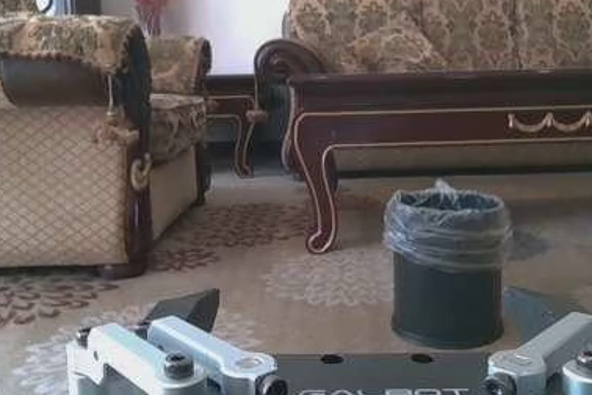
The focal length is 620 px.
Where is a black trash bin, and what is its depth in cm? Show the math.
Pixel: (448, 235)
Edges: (393, 264), (501, 264)
Size in the image = 501 - 393 = 108 px
Physical size ≈ 20.6 cm
Distance = focal length · physical size / size in the image = 620 · 20.6 / 108 = 118.3 cm
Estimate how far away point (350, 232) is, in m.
2.004
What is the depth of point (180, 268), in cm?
168.7
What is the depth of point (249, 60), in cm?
375.6
